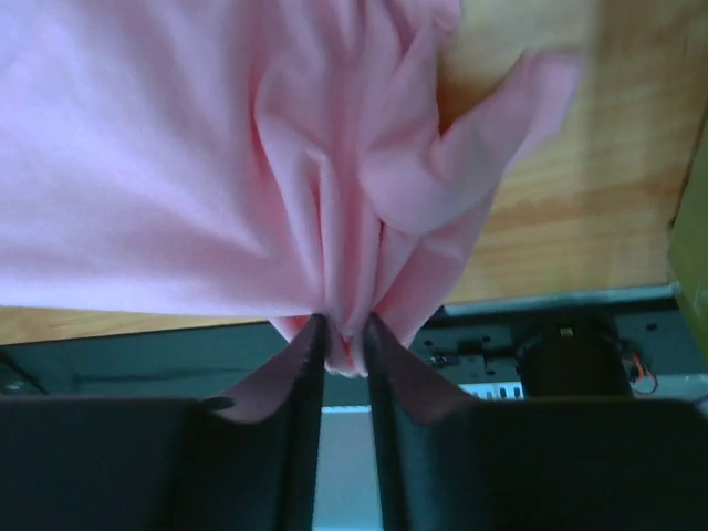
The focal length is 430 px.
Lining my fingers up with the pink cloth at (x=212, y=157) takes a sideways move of 6.4 cm to the left.
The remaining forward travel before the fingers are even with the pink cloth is 8.8 cm.
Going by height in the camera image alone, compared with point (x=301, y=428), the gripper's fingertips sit higher.
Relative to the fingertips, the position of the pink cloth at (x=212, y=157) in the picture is higher.
